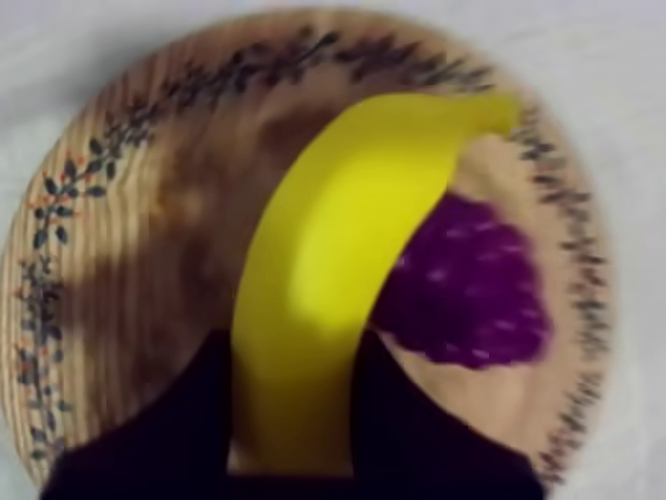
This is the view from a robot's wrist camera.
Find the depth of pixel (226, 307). Estimated at 8.3 inches.
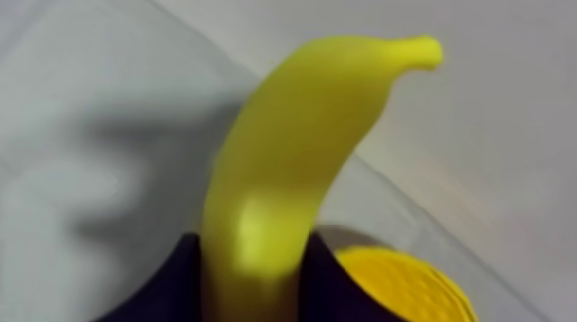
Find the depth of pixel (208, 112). Estimated at 14.9 inches.
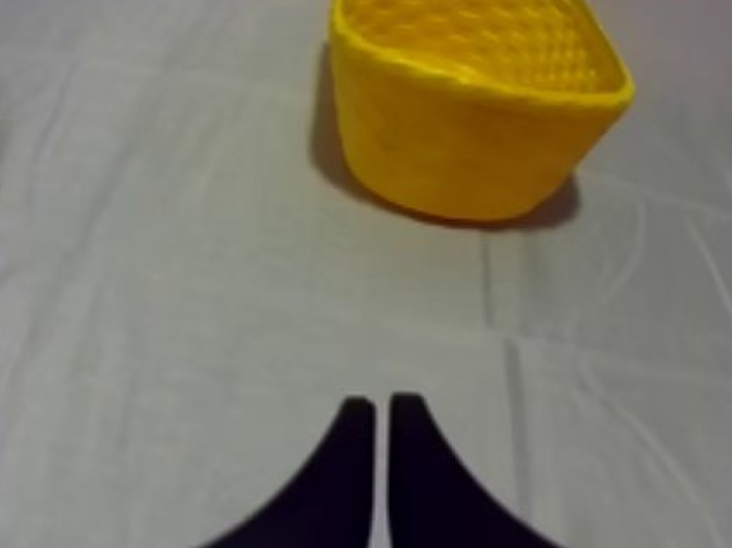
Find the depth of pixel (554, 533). Estimated at 10.8 inches.
